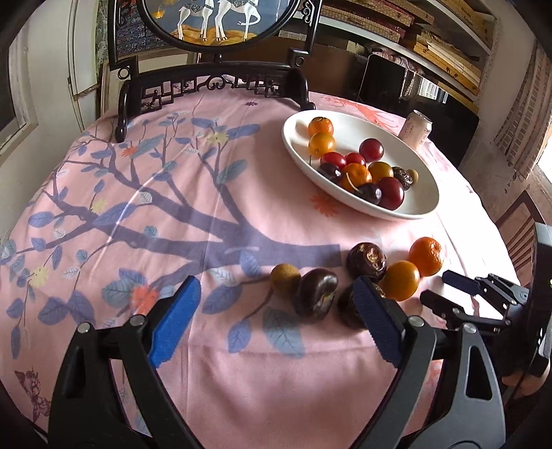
which of point (209, 116) and point (314, 188) does the camera see from farther away
Answer: point (209, 116)
Estimate the camera's range to point (172, 60).
Answer: 76.4 cm
Give me the range from the camera to point (212, 271).
Answer: 16.1 cm
Compare the depth of point (326, 364) and point (432, 305). Which is farther?
Answer: point (432, 305)
What's the camera's distance to point (136, 178)?
Answer: 21.5 cm
Any idea how far point (326, 364) is from point (432, 305)?
Answer: 12.2 cm
How far is point (172, 60) to point (209, 116)?
Answer: 88.2 cm
